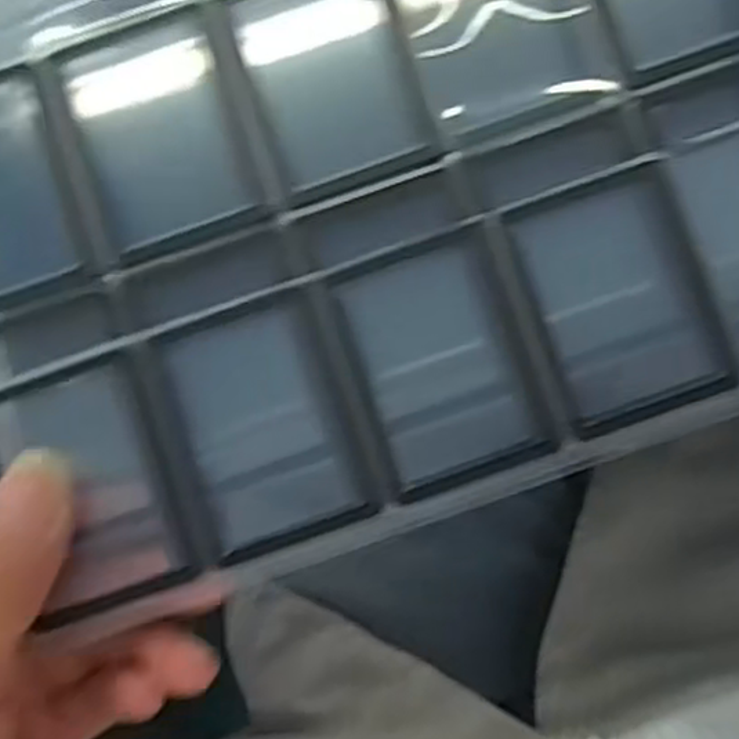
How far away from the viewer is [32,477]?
24.5 cm

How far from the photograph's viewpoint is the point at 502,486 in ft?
0.770

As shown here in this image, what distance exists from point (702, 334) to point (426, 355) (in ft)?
0.224

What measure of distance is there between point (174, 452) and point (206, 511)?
0.055 feet

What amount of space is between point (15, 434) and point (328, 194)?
98 millimetres

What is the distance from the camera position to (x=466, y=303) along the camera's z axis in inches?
9.51

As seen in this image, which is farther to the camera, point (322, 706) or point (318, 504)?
point (322, 706)

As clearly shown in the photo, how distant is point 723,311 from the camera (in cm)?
22.9

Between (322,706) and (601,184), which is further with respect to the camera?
(322,706)

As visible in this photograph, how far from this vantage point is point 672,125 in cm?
24.0

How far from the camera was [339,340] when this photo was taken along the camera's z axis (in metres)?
0.246

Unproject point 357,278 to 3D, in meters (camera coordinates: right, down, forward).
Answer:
(-0.002, -0.023, 0.247)

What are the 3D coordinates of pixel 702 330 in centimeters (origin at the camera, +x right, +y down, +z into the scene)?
(8.2, -1.0, 23.0)

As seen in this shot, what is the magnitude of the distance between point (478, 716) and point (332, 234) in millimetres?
195

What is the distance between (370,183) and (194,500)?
0.092 m

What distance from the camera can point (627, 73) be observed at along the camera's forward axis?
24.3cm

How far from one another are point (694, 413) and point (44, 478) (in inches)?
6.21

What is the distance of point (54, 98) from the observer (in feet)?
0.880

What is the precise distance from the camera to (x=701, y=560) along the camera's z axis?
1.281 feet

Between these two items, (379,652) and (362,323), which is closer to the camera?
(362,323)

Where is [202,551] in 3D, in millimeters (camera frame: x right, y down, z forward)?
(-40, 45, 245)
